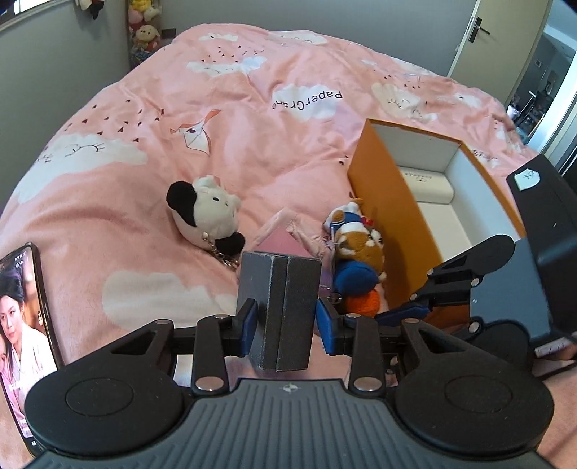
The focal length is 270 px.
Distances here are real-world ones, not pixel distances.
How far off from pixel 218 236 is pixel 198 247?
0.102 ft

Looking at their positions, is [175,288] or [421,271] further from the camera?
[421,271]

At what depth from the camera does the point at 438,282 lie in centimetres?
20.6

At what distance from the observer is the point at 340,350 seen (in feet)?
0.33

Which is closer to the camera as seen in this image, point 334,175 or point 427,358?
point 427,358

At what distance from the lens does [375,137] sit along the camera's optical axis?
0.35 m

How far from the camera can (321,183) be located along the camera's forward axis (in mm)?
409

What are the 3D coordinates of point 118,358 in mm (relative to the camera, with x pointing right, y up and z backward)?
(-49, -34, -60)

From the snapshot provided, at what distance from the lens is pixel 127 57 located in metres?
1.43

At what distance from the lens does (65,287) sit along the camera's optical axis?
13.7cm

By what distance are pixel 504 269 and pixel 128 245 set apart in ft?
1.00

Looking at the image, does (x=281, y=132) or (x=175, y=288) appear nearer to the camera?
(x=175, y=288)

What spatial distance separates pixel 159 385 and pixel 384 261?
329 millimetres

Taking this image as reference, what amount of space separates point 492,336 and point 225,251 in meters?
0.27

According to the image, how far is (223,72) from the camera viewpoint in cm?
58.7

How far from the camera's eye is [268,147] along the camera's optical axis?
44.4cm

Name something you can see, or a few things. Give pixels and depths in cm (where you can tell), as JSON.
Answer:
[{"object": "pink duvet", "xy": [252, 126], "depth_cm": 46.2}, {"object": "orange storage box", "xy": [389, 223], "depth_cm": 32.9}, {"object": "phone", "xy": [21, 309]}, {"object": "dark grey box", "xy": [281, 309], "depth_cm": 14.0}]

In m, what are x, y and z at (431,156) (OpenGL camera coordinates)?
(0.269, 0.160, -0.443)
